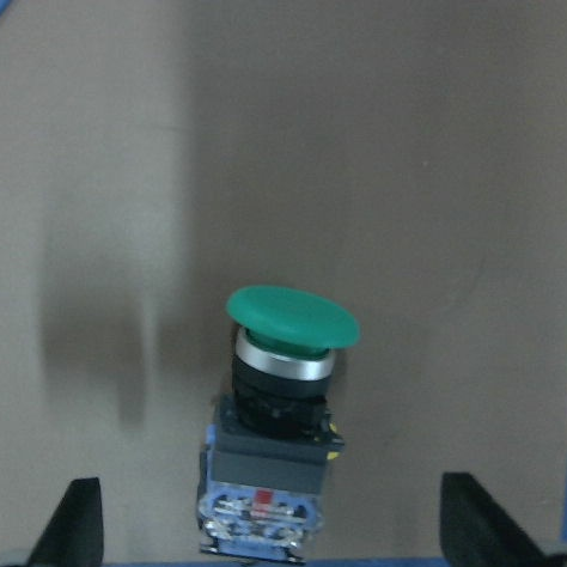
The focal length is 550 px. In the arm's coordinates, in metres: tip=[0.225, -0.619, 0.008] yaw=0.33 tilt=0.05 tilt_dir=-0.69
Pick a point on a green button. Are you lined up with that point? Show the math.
Green button: at (282, 413)
Spot straight below the gripper: (265, 483)
Offset right in the picture ≈ 0.005 m
Offset up in the picture ≈ 0.021 m
Picture right, in the arm's axes = (cos(yaw), sin(yaw)) = (cos(0.33), sin(0.33)) = (0.946, 0.324)
Picture up, in the arm's axes = (-sin(yaw), cos(yaw)) = (-0.324, 0.946)
Move = offset right × picture right + offset up × picture up = 0.005 × (0.946, 0.324) + 0.021 × (-0.324, 0.946) = (-0.002, 0.021) m
Target = tip + move = (0.225, -0.619) + (-0.002, 0.021) = (0.223, -0.598) m
Distance to move = √((-0.002)² + 0.021²) = 0.021 m
Lined up (within 0.02 m)? 0.021 ≥ 0.02, so no
